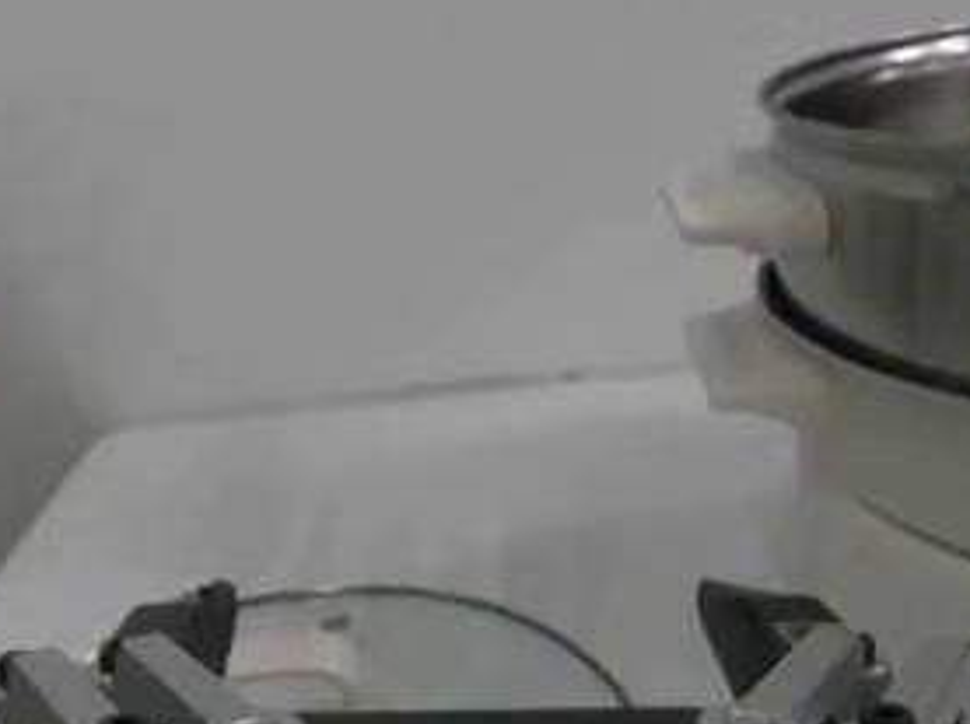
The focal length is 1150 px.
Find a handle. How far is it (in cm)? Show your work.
Location: (737, 204)
Edges: (667, 204), (824, 204)
Size in pixels = 824 - 667 = 157 px
Real size ≈ 5.3 cm
Depth = focal length × real size / size in pixels = 1150 × 5.3 / 157 = 38.8 cm
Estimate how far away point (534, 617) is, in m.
0.512
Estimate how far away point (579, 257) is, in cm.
73.2
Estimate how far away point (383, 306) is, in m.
0.750
